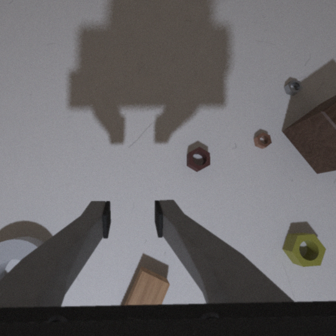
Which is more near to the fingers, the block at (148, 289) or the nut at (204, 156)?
the block
